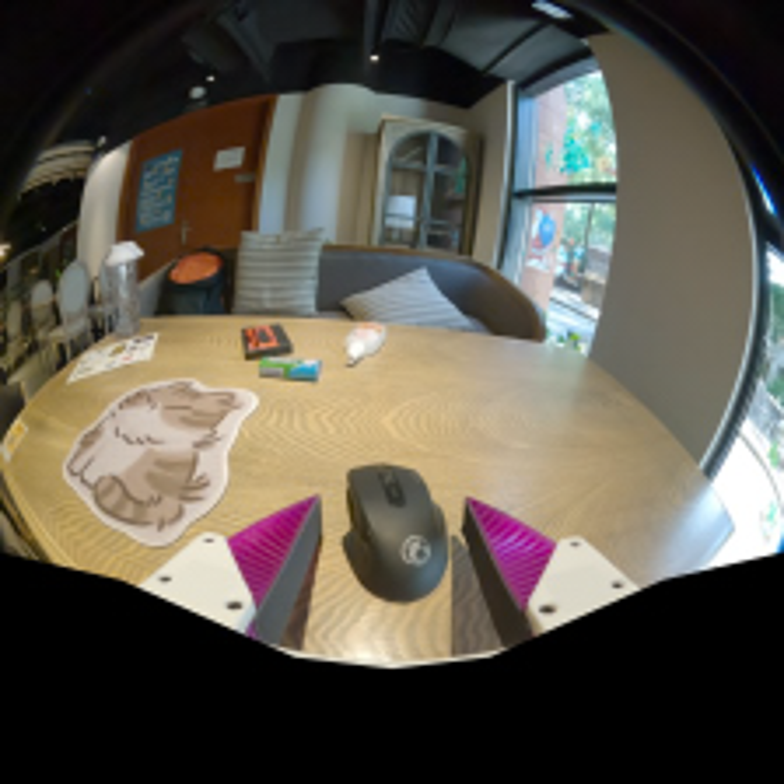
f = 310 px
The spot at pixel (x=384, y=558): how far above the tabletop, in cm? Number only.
2.8
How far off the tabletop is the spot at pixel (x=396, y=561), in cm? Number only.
2.9
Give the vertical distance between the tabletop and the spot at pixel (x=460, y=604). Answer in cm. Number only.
0.0
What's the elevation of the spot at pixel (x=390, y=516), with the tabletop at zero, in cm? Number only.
3.8
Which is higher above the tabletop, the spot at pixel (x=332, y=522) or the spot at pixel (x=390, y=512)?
spot at pixel (x=390, y=512)
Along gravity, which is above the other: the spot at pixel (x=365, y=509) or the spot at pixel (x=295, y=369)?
spot at pixel (x=365, y=509)
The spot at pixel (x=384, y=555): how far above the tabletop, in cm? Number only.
2.9
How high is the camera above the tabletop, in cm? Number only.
19.8
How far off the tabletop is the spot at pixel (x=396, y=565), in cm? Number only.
2.8
